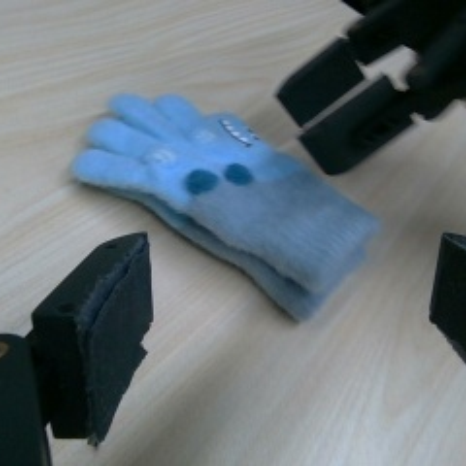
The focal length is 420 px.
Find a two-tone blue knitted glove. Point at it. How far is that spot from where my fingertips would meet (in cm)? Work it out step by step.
Where the fingertips would meet: at (292, 261), depth ≈ 11.4 cm
Two-tone blue knitted glove: at (183, 160), depth ≈ 18.2 cm
Ahead = object depth - fingertip depth = 18.2 - 11.4 = 6.8 cm
Right of the fingertips ≈ -4.1 cm
Down from the fingertips ≈ -3.9 cm
Straight-line distance = √(ahead² + right² + down²) = √(6.8² + (-4.1)² + (-3.9)²) = 8.8 cm
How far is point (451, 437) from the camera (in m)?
0.170
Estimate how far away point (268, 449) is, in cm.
14.3
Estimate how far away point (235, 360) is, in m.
0.159
